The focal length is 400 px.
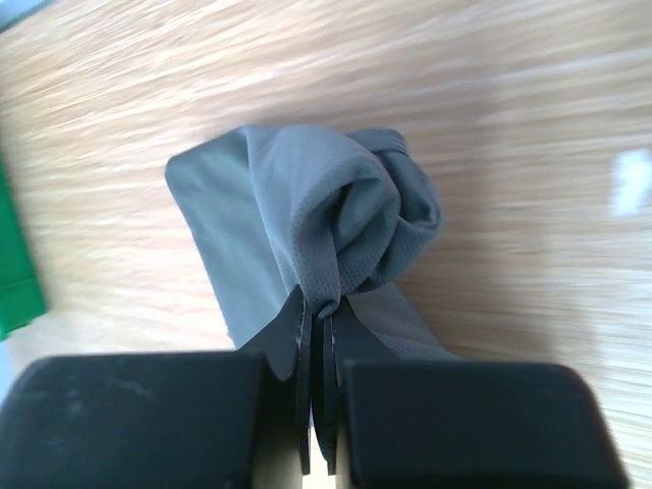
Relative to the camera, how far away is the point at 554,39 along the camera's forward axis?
0.179 metres

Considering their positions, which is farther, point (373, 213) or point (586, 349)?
point (586, 349)

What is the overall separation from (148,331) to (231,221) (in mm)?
194

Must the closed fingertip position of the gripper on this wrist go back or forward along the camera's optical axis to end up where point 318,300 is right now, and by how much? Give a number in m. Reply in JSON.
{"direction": "back", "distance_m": 0.035}

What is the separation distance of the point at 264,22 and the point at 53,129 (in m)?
0.291

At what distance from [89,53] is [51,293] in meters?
0.308

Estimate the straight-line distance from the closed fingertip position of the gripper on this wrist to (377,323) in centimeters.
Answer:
8.1

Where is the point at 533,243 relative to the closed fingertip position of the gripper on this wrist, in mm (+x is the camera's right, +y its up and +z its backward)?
(108, 18, -54)

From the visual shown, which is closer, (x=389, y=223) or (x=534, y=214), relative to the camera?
(x=389, y=223)

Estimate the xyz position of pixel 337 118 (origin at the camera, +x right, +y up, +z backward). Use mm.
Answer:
(6, 76, -243)

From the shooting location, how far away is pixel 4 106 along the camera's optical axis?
45.1cm

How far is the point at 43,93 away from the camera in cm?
40.4

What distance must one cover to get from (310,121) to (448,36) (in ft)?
0.306

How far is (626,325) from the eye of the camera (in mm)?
191

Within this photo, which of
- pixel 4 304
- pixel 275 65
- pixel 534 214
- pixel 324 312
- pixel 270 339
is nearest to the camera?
pixel 270 339

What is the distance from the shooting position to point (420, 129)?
220mm

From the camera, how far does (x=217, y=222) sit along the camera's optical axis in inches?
11.65

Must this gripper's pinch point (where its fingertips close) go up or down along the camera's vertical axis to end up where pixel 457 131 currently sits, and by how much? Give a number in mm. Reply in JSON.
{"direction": "up", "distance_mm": 77}

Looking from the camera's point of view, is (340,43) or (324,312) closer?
(324,312)

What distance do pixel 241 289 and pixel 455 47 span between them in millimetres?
208

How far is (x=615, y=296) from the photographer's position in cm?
19.1

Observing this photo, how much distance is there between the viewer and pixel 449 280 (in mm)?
231

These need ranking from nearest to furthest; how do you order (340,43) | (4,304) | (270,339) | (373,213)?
(270,339), (373,213), (340,43), (4,304)

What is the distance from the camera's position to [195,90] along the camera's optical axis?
0.296 m

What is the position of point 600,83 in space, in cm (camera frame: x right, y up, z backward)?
(12.1, 7.1, -17.5)

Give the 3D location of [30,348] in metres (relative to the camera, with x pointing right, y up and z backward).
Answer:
(-0.433, -0.153, -0.575)

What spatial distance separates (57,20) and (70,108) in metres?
0.076
